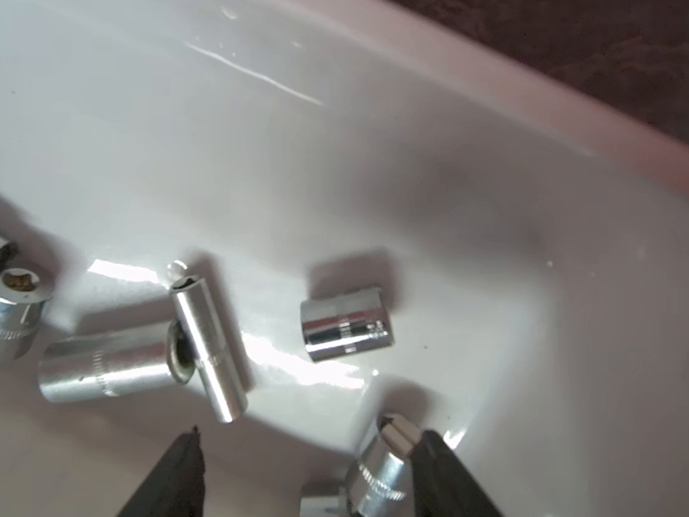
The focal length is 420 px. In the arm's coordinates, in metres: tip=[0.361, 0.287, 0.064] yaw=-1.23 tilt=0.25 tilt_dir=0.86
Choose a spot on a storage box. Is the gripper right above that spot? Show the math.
Storage box: pixel (360, 133)
Where the gripper would land: (321, 361)
Gap right in the picture ~ 0.010 m
Gap up in the picture ~ 0.067 m
Picture right, in the arm's axes = (cos(yaw), sin(yaw)) = (cos(-1.23), sin(-1.23)) = (0.334, -0.942)
Picture up, in the arm's axes = (-sin(yaw), cos(yaw)) = (0.942, 0.334)
Move = gap right * picture right + gap up * picture up = 0.010 * (0.334, -0.942) + 0.067 * (0.942, 0.334) = (0.066, 0.013) m
New position = tip + move = (0.361, 0.287) + (0.066, 0.013) = (0.427, 0.300) m
Distance to move = sqrt(0.066**2 + 0.013**2) = 0.067 m
Lined up (within 0.02 m)? 0.067 >= 0.02, so no
